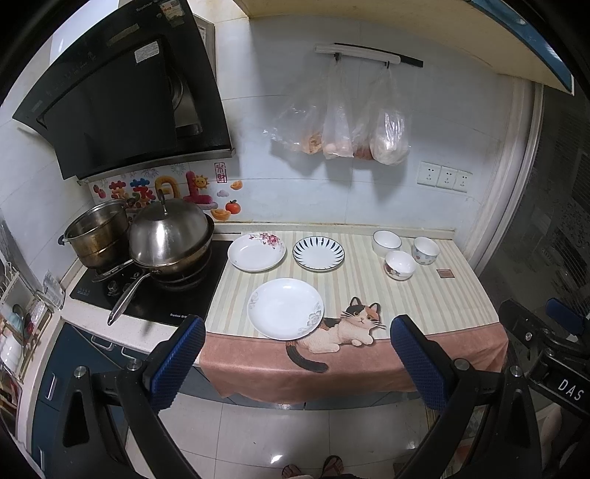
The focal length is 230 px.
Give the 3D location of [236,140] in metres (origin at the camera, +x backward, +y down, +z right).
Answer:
(-0.679, -0.372, -0.203)

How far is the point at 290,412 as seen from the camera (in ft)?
3.28

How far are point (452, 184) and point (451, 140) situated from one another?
18.9 centimetres

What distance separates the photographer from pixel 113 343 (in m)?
0.52

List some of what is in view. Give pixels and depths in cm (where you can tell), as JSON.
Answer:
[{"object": "floral plate", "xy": [256, 252], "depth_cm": 81.9}, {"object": "blue-striped plate", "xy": [318, 253], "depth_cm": 81.8}, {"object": "striped counter cloth", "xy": [365, 295], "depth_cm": 67.1}, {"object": "range hood", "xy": [122, 100]}, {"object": "white plate", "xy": [285, 308], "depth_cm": 63.6}, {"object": "steel pot", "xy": [98, 234]}]

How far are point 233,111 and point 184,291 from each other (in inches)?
23.83

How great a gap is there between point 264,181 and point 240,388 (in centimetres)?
68.6

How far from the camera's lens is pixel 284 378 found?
495 mm

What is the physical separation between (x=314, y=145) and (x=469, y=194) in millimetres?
714

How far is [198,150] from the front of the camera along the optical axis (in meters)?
0.61

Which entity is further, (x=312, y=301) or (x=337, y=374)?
(x=312, y=301)

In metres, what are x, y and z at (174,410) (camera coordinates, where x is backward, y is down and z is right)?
(-0.924, 0.921, -0.706)

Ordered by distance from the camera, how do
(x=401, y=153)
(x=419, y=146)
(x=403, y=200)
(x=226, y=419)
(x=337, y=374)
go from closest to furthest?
(x=337, y=374) → (x=401, y=153) → (x=419, y=146) → (x=403, y=200) → (x=226, y=419)

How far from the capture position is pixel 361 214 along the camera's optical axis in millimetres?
864

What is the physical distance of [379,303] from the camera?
25.52 inches

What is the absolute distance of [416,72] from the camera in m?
0.48

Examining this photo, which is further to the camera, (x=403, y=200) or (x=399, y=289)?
(x=403, y=200)

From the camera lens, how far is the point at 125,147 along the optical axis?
1.510 feet
